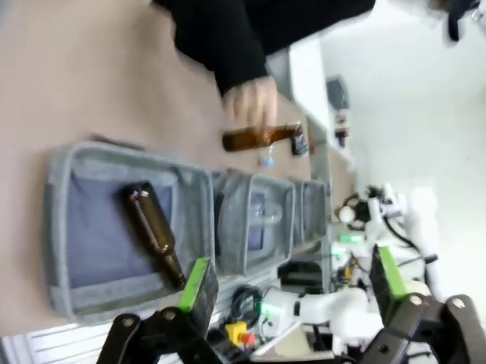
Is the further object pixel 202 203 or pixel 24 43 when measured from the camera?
pixel 202 203

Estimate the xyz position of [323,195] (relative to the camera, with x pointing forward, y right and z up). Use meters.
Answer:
(1.101, 0.322, -0.054)

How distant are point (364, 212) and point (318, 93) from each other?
0.96 meters

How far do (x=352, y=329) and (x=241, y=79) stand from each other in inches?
34.80

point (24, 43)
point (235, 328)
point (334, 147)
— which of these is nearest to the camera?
point (24, 43)

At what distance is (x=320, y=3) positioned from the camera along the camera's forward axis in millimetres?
616

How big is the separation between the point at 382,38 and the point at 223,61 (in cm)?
283.7

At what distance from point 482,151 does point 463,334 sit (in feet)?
12.63

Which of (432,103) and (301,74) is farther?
(432,103)

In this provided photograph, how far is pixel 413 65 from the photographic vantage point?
262.7 cm

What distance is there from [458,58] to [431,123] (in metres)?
0.96

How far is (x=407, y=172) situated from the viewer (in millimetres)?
3128

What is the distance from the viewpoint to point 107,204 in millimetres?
399

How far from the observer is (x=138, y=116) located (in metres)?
0.47

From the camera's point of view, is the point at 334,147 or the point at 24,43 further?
the point at 334,147

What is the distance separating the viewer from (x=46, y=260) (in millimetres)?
282

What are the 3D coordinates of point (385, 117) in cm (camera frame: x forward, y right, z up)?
(331.2, 185.3, 84.1)

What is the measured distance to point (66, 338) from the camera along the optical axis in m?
0.41

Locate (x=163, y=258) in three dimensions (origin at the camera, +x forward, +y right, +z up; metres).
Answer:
(0.456, -0.135, -0.129)

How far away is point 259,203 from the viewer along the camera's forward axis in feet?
2.61

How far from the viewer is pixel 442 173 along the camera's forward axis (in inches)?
113.26

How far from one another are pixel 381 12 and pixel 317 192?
2222 millimetres

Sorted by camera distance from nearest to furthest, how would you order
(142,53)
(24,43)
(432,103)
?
(24,43), (142,53), (432,103)
